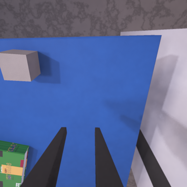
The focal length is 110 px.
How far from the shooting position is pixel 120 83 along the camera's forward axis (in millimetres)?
188

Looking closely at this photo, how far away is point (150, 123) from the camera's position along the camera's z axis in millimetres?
432

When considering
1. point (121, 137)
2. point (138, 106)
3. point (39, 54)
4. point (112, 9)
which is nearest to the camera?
point (39, 54)

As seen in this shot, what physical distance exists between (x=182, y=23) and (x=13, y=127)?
1108mm

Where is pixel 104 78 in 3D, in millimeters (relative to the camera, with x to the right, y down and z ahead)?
(18, -23, 183)

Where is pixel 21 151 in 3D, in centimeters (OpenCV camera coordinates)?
(-14.8, 11.9, 23.5)

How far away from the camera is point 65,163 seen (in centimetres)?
28.4

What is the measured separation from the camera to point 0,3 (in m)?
0.70

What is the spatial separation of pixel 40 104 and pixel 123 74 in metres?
0.15

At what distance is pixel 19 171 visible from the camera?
25.8 cm

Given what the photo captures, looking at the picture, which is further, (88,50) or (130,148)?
(130,148)

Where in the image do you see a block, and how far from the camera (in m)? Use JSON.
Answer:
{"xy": [19, 65], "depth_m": 0.136}

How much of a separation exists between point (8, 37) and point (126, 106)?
0.96 meters

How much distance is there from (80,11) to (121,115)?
2.569 feet

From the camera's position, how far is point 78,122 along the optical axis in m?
0.22

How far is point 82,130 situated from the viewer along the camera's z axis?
23.5cm

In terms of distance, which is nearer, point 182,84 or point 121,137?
point 121,137

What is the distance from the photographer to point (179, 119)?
291 mm
